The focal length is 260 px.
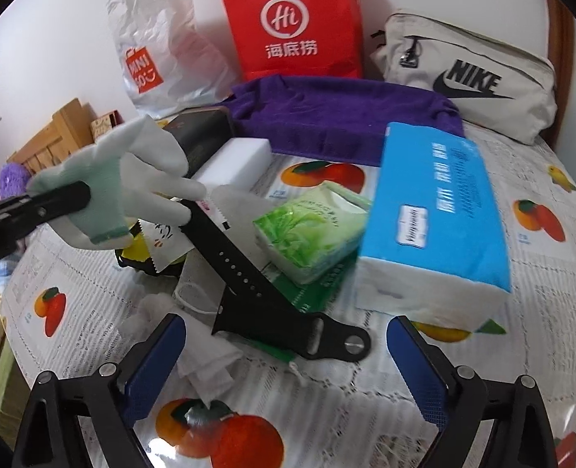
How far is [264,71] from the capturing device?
416 millimetres

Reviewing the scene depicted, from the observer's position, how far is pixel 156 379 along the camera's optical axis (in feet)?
0.24

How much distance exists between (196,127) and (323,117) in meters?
0.18

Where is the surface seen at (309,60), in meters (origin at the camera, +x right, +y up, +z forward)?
(0.038, 0.306, 0.371)

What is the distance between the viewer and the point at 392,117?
12.52 inches

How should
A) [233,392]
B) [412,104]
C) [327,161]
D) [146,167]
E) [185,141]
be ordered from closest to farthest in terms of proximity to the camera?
[233,392], [146,167], [185,141], [327,161], [412,104]

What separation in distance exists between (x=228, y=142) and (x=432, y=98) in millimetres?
312

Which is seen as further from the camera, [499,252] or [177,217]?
[177,217]

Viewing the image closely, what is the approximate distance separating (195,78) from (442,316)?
51.2 cm

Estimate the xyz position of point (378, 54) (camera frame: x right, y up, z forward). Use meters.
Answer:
(0.162, 0.325, 0.354)

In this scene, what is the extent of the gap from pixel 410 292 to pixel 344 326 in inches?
1.65

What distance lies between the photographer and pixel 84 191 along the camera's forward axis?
12.4 cm

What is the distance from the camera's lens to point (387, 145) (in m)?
0.17

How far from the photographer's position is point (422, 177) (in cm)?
14.1

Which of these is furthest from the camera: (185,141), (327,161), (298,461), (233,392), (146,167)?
(327,161)

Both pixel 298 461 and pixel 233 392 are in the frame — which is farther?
pixel 233 392

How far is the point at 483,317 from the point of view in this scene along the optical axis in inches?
4.35

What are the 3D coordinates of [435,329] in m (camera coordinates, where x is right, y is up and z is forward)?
(0.093, -0.059, 0.133)

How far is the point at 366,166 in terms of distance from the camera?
250 mm

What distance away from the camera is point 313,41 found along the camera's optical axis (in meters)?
0.34

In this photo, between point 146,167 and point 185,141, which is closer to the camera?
point 146,167

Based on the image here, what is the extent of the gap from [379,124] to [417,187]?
20.8cm

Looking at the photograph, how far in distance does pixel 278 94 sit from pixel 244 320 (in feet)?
1.30
